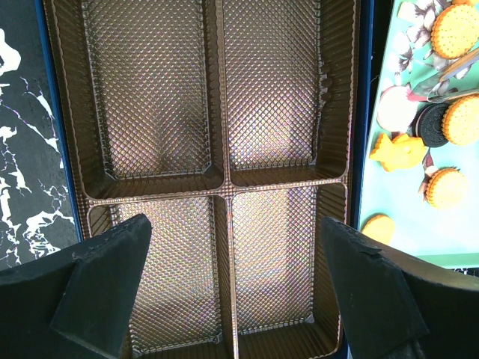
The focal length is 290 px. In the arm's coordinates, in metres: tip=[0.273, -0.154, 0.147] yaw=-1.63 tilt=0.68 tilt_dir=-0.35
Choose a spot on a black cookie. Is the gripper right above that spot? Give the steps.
Black cookie: pixel (428, 123)
Spot straight below the gripper: (215, 187)
Gap right in the picture ≈ 0.225 m
Gap up in the picture ≈ 0.048 m
Picture right, in the arm's axes = (cos(yaw), sin(yaw)) = (cos(-1.63), sin(-1.63)) = (-0.059, -0.998)
Picture up, in the arm's axes = (-sin(yaw), cos(yaw)) = (0.998, -0.059)
Move = gap right × picture right + gap up × picture up = 0.225 × (-0.059, -0.998) + 0.048 × (0.998, -0.059) = (0.035, -0.227) m
Goal = tip + move = (0.273, -0.154) + (0.035, -0.227) = (0.308, -0.381) m
Length of the move = √(0.035² + (-0.227)²) = 0.230 m
Lined up (within 0.02 m)? 0.230 ≥ 0.02, so no
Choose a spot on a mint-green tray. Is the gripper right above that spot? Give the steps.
Mint-green tray: pixel (441, 237)
Spot straight below the gripper: (215, 187)
Gap right in the picture ≈ 0.291 m
Gap up in the picture ≈ -0.090 m
Picture right, in the arm's axes = (cos(yaw), sin(yaw)) = (cos(-1.63), sin(-1.63)) = (-0.059, -0.998)
Picture up, in the arm's axes = (-sin(yaw), cos(yaw)) = (0.998, -0.059)
Move = gap right × picture right + gap up × picture up = 0.291 × (-0.059, -0.998) + (-0.090) × (0.998, -0.059) = (-0.107, -0.285) m
Goal = tip + move = (0.273, -0.154) + (-0.107, -0.285) = (0.166, -0.439) m
Length of the move = √((-0.107)² + (-0.285)²) = 0.304 m
Lined up (within 0.02 m)? 0.304 ≥ 0.02, so no
